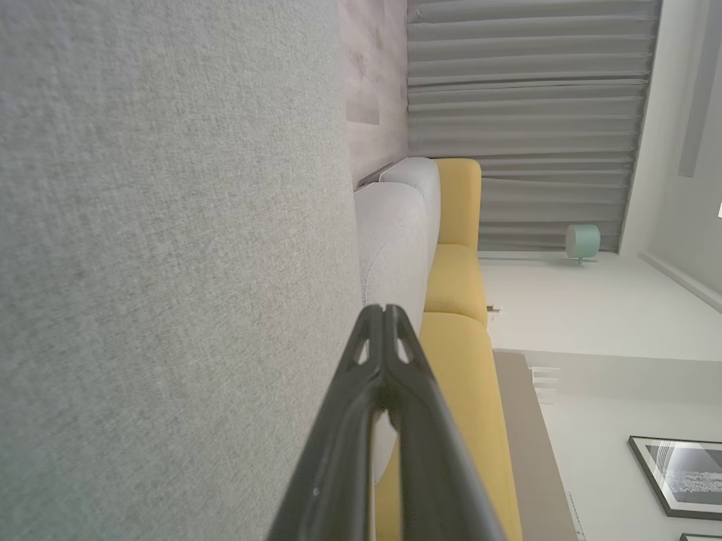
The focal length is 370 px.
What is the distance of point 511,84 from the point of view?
3184mm

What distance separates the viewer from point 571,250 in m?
2.99

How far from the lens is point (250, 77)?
0.624ft

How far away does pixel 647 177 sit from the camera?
3.05 metres

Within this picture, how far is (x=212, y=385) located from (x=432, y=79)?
12.120 ft

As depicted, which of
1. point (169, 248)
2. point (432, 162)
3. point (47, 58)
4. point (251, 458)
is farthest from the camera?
point (432, 162)

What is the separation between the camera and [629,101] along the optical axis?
9.764 ft

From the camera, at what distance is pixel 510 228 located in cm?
359.9

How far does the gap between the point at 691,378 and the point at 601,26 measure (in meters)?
2.76

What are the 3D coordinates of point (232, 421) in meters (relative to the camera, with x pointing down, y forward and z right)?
(0.073, 0.177, -0.062)

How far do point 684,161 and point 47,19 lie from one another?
12.879 feet

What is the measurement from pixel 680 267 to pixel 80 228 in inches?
148.81

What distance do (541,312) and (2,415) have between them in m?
2.63

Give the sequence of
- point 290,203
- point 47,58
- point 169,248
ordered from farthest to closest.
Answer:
point 290,203, point 169,248, point 47,58

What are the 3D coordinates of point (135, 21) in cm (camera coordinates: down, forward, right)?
(-8.3, 12.6, -7.5)

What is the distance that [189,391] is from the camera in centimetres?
15.1

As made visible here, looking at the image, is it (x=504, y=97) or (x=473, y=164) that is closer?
(x=473, y=164)

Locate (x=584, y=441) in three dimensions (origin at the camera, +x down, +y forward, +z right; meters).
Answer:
(0.811, 1.633, 1.058)

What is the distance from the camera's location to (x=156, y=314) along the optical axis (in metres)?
0.14

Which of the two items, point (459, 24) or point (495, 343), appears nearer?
point (495, 343)

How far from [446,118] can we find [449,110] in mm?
68

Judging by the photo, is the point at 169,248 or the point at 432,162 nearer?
the point at 169,248

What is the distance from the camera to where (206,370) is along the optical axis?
6.28 inches
